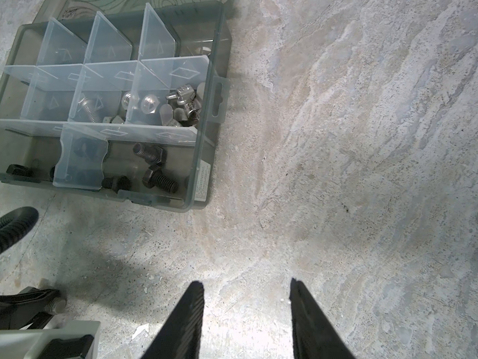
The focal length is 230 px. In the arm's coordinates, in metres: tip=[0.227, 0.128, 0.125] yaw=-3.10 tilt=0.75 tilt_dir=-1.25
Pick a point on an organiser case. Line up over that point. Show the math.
Organiser case: pixel (199, 175)
Spot straight below the gripper: (274, 256)
Gap right in the picture ≈ -0.061 m
Gap up in the picture ≈ 0.068 m
Picture right, in the arm's axes = (cos(yaw), sin(yaw)) = (cos(-3.10), sin(-3.10)) = (-0.999, -0.042)
Picture up, in the arm's axes = (-sin(yaw), cos(yaw)) = (0.042, -0.999)
Move = gap right * picture right + gap up * picture up = -0.061 * (-0.999, -0.042) + 0.068 * (0.042, -0.999) = (0.064, -0.065) m
Target = tip + move = (0.227, 0.128) + (0.064, -0.065) = (0.291, 0.063) m
Distance to move = sqrt(0.064^2 + (-0.065)^2) = 0.091 m
Lined up before moving (within 0.02 m)? 0.091 >= 0.02, so no
